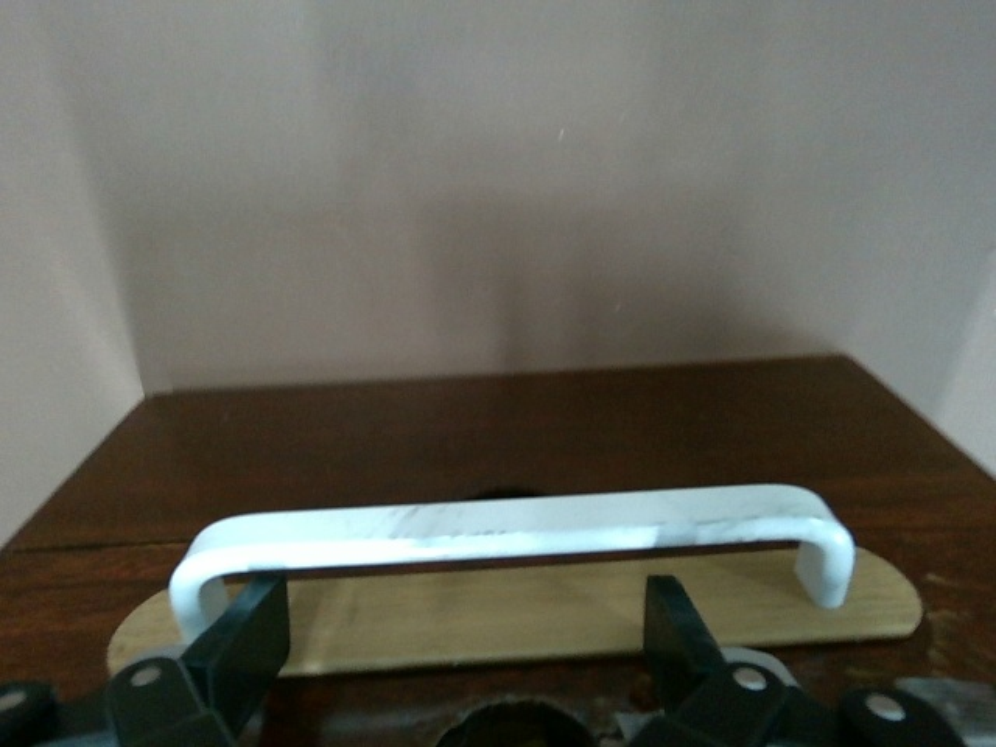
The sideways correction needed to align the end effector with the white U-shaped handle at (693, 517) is 5.5 cm to the right.
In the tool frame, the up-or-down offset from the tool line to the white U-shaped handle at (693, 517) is 3.2 cm up.
